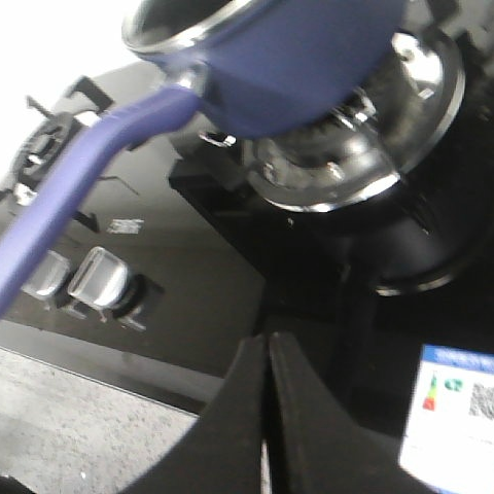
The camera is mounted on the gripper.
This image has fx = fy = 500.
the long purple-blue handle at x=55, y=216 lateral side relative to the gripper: left
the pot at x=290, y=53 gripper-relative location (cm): 1 to the right, 7 up and 17 forward
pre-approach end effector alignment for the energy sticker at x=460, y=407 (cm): 9 to the right and 9 down
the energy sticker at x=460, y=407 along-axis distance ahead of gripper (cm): 9
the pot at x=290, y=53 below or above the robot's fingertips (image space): above
